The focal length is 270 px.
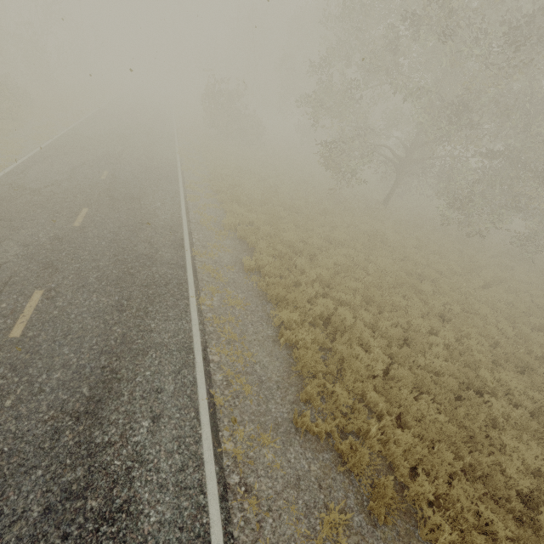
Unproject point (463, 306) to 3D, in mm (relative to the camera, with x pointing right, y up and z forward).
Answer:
(7757, -1393, 11008)

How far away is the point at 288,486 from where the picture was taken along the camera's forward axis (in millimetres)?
4785

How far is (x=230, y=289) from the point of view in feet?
29.2

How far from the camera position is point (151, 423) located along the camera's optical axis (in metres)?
4.91

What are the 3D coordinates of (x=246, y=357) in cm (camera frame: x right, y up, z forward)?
(-63, -215, 684)

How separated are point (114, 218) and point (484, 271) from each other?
58.1 feet

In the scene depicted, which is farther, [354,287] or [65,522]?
[354,287]

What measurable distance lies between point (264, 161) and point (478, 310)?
1992cm

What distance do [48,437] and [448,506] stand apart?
7077 millimetres

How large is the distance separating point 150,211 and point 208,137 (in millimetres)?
18833

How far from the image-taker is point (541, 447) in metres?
6.41

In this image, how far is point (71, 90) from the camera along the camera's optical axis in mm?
32312

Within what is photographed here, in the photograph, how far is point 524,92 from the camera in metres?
14.0

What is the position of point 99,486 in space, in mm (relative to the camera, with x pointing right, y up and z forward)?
(-2556, -3187, 4039)

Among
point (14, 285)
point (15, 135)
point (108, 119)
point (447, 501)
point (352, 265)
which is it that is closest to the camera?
point (447, 501)

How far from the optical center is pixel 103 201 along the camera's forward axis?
1123 cm

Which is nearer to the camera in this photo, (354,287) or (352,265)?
(354,287)

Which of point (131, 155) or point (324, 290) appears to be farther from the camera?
point (131, 155)

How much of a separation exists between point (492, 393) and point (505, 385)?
41 centimetres

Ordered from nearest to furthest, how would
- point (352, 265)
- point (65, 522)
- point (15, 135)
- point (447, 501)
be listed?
point (65, 522), point (447, 501), point (352, 265), point (15, 135)

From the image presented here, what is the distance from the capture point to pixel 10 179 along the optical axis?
36.8 feet

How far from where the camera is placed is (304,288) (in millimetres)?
9258
